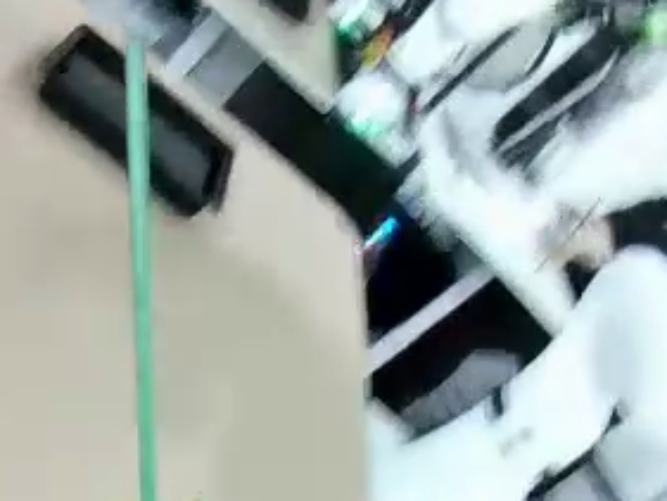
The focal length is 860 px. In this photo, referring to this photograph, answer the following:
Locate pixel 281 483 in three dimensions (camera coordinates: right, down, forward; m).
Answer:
(-0.033, 0.156, 0.564)

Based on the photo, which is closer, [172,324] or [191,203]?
[172,324]

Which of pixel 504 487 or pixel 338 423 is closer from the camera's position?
pixel 338 423

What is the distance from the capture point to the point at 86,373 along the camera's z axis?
48.6cm

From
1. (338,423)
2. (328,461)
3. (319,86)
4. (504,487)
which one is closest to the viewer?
(328,461)

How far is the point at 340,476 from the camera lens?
0.629m

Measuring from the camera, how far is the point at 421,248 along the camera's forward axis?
2924mm

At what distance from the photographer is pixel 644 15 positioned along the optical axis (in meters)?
0.732

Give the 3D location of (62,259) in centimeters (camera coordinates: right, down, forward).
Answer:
(-17.5, 0.5, 54.0)

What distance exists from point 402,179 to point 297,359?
4.269ft

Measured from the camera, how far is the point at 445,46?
1922mm

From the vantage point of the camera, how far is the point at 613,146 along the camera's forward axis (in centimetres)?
498.3

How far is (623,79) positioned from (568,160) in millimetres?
663

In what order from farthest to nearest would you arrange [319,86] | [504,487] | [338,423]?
[319,86] → [504,487] → [338,423]

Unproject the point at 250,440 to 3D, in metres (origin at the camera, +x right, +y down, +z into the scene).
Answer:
(-0.054, 0.128, 0.570)

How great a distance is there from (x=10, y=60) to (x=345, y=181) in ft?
4.409

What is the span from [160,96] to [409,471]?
486 millimetres

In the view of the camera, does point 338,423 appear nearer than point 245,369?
No

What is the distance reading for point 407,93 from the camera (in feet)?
6.464

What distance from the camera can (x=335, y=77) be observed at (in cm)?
206.5

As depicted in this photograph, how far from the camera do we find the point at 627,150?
191.95 inches

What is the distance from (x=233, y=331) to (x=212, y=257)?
0.255 feet

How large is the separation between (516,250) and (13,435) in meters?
1.955
